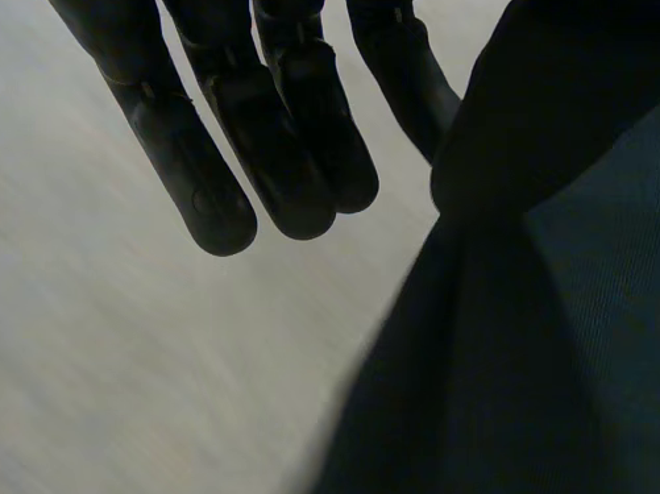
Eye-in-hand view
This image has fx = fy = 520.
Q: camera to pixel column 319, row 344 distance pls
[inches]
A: 21.8 in
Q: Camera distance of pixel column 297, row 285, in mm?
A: 556 mm
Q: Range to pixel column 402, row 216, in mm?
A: 601 mm
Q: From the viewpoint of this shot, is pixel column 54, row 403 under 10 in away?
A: no
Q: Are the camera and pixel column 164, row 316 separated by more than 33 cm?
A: yes
